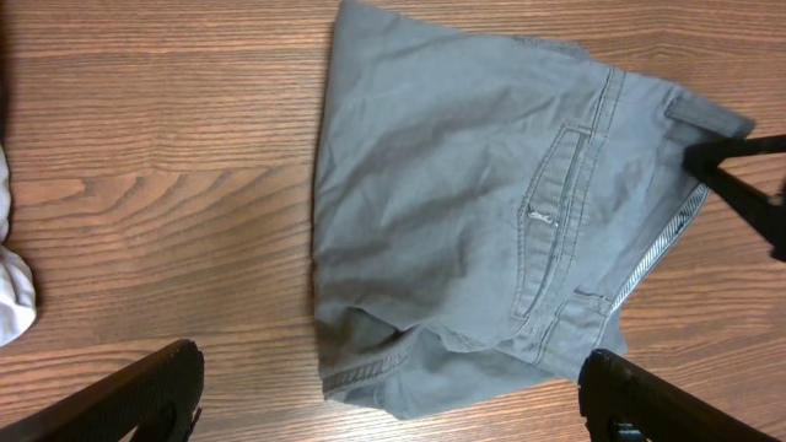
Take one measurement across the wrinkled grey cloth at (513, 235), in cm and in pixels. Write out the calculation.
Actual size ≈ 29.1 cm
Opposite edges: (483, 398), (550, 42)
Apparent size = √((550 - 483)² + (398 - 42)²) = 362 px
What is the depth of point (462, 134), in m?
0.297
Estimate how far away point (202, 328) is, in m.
0.305
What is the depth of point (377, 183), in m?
0.295
